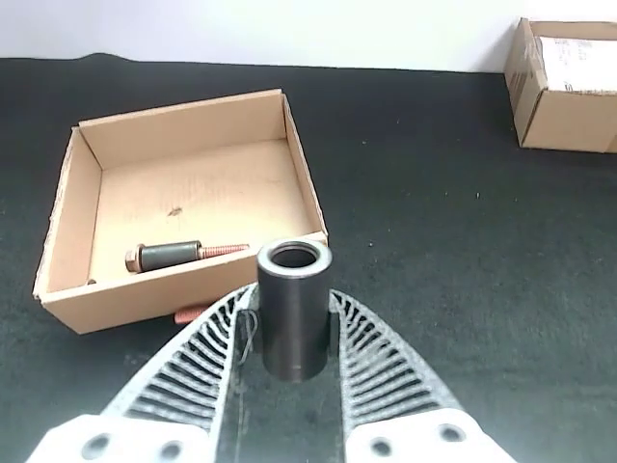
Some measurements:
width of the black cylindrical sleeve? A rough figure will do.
2 cm

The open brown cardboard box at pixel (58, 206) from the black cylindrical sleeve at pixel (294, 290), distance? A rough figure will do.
22 cm

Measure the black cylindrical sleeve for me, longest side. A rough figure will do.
4 cm

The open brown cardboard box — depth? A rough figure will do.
27 cm

